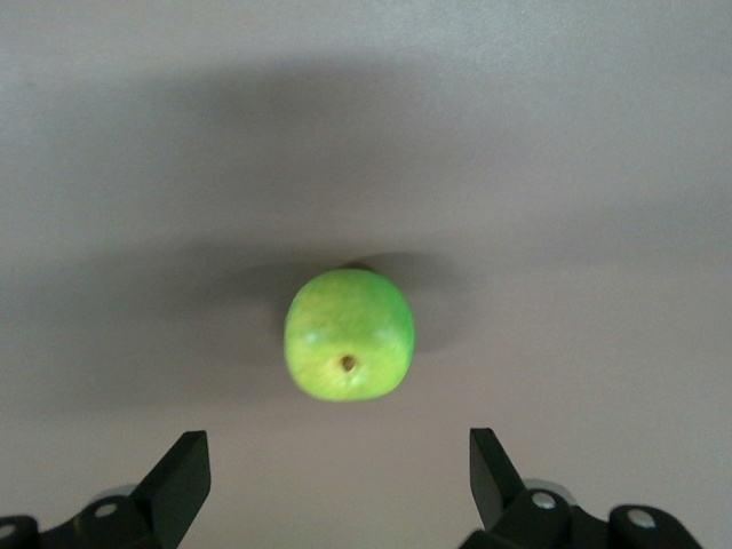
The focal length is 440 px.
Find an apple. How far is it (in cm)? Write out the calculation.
Position in the image: (349, 325)
Edges: (349, 268), (349, 399)
Span in pixels = 399 − 268 = 131 px
Physical span ≈ 7.7 cm
Depth = focal length × physical span ÷ span in pixels = 440 × 7.7 ÷ 131 = 25.9 cm
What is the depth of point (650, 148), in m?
0.255
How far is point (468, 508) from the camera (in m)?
0.397
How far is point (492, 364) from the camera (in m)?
0.326
